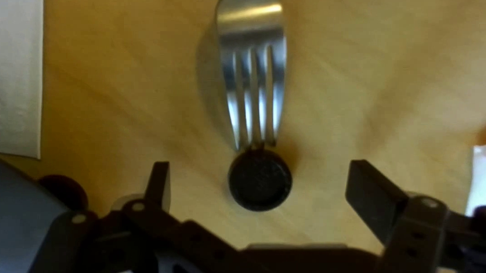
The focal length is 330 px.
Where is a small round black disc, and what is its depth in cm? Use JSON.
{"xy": [259, 173], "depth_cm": 15.9}
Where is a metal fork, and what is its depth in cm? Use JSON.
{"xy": [249, 8], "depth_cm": 12.7}
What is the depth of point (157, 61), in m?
0.151
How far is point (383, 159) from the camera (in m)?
0.160
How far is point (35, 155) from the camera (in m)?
0.166
